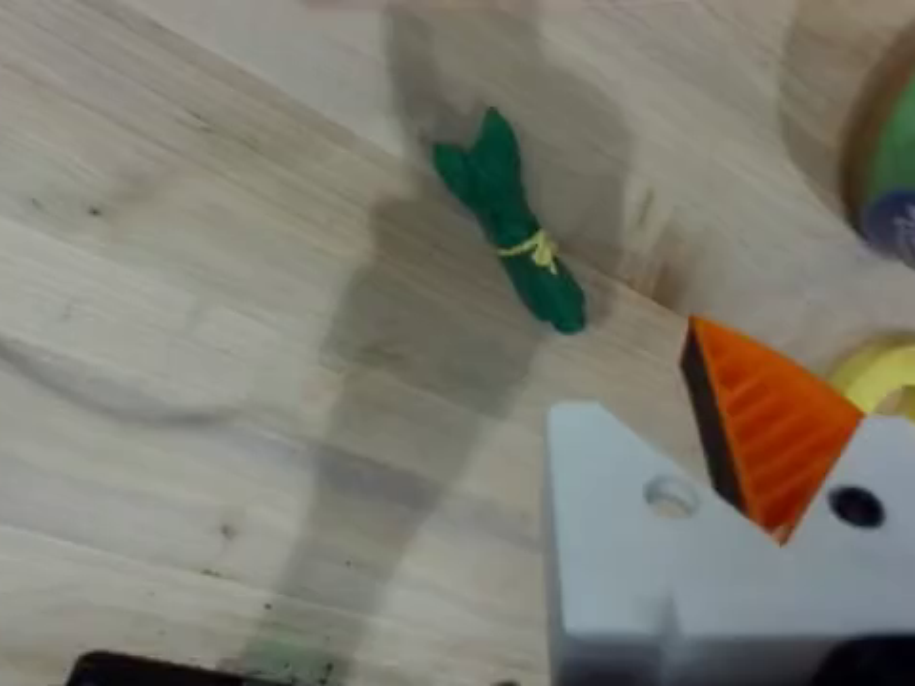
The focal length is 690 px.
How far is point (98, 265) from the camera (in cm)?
28.1
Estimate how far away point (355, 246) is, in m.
0.305
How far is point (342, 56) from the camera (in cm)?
27.9
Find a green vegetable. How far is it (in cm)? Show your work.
Location: (511, 218)
Opposite edges: (471, 146), (586, 321)
Apparent size = sqrt((586 - 471)**2 + (321 - 146)**2) = 209 px
Real size ~ 9.6 cm
Distance = focal length * real size / apparent size = 690 * 9.6 / 209 = 31.7 cm
